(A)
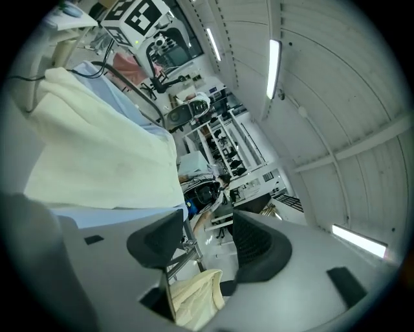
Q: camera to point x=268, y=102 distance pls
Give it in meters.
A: 2.11 metres
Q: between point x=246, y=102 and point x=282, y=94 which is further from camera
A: point x=246, y=102
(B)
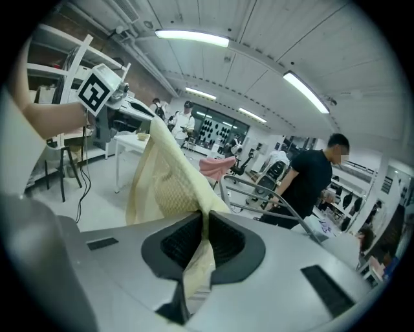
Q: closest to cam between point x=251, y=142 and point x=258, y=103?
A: point x=258, y=103
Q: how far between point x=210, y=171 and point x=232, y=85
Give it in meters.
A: 2.76 metres
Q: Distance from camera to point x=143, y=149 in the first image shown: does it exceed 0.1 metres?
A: yes
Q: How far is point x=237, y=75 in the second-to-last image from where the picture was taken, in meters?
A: 2.75 metres
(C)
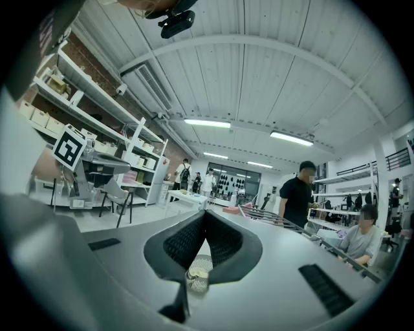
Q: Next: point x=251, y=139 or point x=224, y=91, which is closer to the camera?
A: point x=224, y=91
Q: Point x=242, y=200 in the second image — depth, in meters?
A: 2.29 metres
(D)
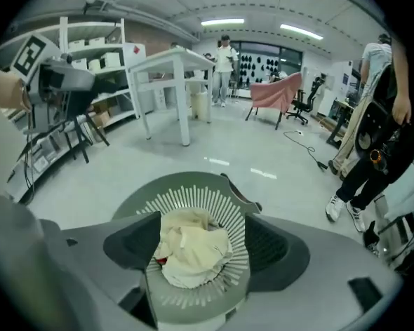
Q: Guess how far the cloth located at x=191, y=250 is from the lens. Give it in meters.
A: 0.26 metres
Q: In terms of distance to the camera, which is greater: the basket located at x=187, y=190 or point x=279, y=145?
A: point x=279, y=145
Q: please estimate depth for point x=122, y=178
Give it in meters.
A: 0.65 metres
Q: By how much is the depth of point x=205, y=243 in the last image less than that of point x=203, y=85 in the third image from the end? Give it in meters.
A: 2.58 metres
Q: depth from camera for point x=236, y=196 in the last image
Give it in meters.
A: 0.29 metres
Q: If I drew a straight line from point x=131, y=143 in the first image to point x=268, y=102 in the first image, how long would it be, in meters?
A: 3.08 metres
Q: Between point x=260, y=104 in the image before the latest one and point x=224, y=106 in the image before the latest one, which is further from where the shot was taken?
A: point x=224, y=106 in the image before the latest one
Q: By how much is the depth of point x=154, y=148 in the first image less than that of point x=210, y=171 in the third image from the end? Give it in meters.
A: 1.74 metres
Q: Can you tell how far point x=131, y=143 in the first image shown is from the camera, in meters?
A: 0.26 metres
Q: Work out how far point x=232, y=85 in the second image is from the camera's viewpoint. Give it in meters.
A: 2.56 metres
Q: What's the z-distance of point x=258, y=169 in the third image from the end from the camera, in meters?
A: 5.32 metres
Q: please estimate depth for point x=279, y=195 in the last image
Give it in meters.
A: 0.59 metres
